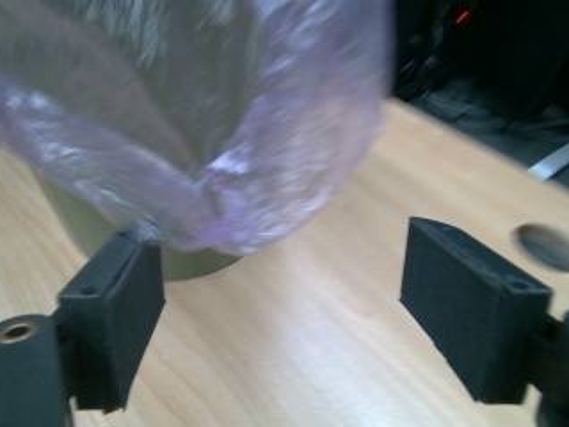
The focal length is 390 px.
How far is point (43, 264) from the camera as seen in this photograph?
245 mm

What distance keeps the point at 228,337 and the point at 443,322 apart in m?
0.16

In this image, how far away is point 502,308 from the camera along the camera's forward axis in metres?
0.07

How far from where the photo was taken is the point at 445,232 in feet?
0.30

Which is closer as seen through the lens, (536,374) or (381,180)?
(536,374)

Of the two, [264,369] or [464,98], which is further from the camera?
[464,98]

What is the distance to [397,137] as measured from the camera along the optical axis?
0.40 metres

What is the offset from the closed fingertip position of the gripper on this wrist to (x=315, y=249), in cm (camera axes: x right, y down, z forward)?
(2.3, 2.0, 17.2)

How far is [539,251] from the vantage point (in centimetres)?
31.1

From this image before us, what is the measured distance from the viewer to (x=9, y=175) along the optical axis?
0.30 meters

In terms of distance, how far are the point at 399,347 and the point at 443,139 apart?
0.826 ft

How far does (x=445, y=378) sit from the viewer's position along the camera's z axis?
8.96 inches

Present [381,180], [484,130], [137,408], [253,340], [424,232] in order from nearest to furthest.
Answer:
[424,232] → [137,408] → [253,340] → [381,180] → [484,130]

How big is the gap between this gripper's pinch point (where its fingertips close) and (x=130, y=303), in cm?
5.0

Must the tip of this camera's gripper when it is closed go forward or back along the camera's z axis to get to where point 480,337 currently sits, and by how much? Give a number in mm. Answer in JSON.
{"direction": "back", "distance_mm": 38}

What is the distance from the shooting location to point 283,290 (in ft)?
0.84

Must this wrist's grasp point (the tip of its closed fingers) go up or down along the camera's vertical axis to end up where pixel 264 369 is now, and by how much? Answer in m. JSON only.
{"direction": "down", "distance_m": 0.081}

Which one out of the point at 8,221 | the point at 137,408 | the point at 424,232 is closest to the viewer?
the point at 424,232

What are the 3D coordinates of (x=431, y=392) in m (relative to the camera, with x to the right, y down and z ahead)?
(0.080, 0.099, 0.220)

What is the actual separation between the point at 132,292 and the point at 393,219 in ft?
0.88

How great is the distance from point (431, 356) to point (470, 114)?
5.885 feet

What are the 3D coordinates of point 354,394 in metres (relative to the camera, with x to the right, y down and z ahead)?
(0.038, 0.098, 0.214)

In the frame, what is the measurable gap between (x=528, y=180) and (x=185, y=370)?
13.60 inches

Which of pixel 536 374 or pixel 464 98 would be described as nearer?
pixel 536 374

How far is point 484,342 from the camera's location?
73 mm

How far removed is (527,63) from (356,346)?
1.66 m

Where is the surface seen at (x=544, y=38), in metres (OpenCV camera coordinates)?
(0.900, -0.610, 1.422)
